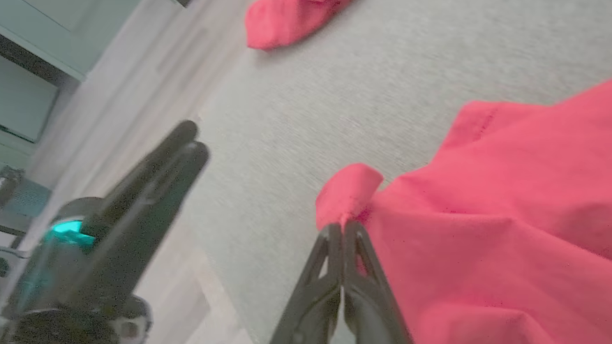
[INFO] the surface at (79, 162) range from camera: 2.04 m
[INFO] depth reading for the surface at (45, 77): 3.16 m
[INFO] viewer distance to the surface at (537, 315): 0.12 m
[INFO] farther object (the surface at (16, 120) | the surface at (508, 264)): the surface at (16, 120)
